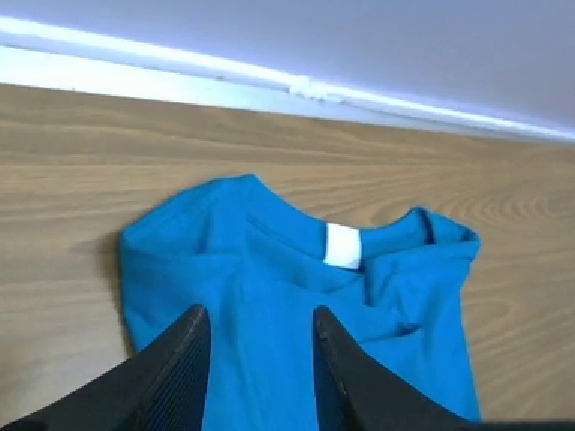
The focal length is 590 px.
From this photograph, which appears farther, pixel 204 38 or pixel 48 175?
pixel 204 38

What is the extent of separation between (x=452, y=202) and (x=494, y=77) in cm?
9.4

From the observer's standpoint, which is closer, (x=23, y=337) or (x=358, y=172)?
(x=23, y=337)

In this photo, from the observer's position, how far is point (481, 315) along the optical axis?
41.6 cm

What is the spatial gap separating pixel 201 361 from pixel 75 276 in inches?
5.07

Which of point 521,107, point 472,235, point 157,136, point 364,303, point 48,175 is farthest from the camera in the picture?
point 521,107

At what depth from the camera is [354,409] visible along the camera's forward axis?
80mm

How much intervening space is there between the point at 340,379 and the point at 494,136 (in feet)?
1.47

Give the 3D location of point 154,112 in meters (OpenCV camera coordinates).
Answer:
(-0.063, -0.048, 0.280)

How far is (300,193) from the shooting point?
1.081 ft

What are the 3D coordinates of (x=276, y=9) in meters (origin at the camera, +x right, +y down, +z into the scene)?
(-0.005, -0.097, 0.281)

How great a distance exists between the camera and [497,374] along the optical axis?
16.26 inches

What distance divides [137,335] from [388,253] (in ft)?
0.56

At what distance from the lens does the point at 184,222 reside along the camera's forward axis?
26.6 cm

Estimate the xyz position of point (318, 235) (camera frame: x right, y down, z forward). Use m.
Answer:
(0.017, 0.011, 0.326)

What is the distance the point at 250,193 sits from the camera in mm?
296

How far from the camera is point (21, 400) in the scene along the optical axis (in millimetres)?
212

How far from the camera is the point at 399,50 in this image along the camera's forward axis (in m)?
0.35

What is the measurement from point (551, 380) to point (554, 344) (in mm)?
31

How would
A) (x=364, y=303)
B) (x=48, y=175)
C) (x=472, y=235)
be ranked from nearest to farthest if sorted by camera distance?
(x=48, y=175) < (x=364, y=303) < (x=472, y=235)

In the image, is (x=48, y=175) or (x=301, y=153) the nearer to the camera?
(x=48, y=175)

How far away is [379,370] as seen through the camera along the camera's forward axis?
0.10m

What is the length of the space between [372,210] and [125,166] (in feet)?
0.53
